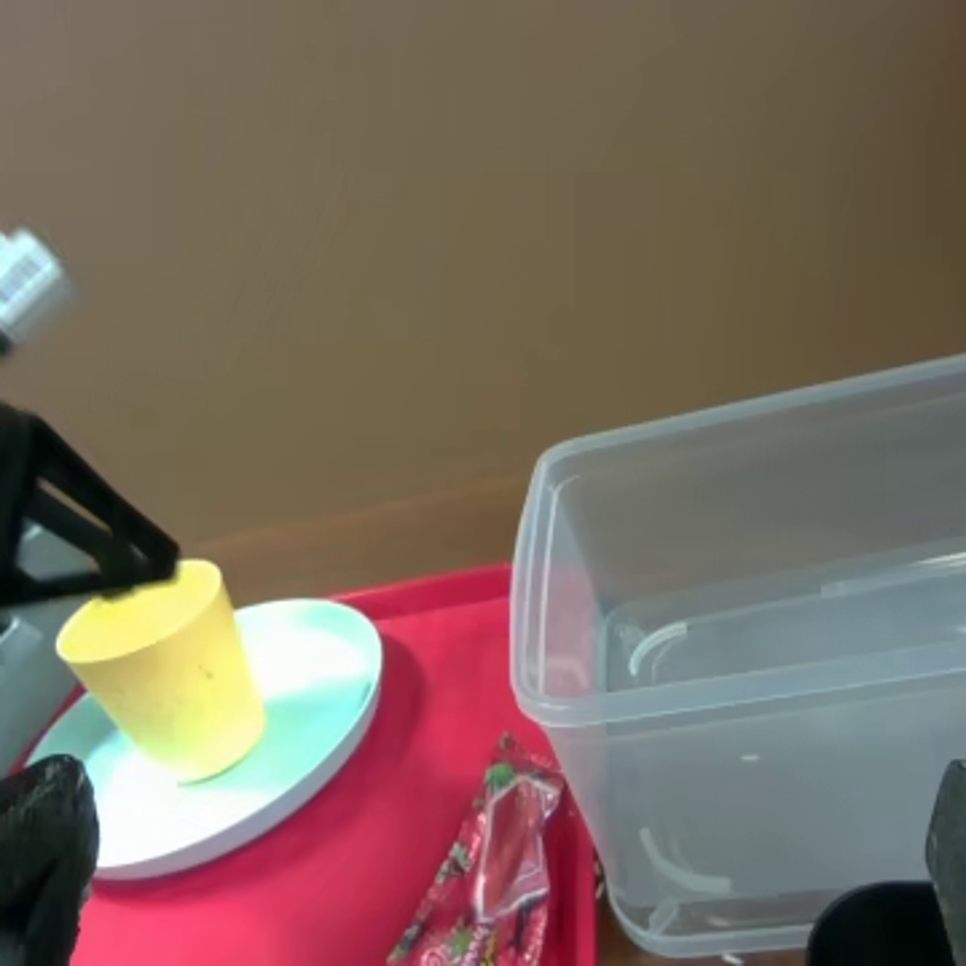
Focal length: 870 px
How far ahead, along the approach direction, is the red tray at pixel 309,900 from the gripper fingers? Around 16.1cm to go.
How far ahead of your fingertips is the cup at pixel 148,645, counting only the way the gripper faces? Approximately 22.9cm.
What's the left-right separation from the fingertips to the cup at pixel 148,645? 15.4cm left, approximately.
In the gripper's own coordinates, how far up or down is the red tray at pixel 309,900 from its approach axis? Move 21.2cm down.
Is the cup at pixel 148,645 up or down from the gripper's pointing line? The gripper should go down.
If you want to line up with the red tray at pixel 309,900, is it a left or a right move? Looks like left.
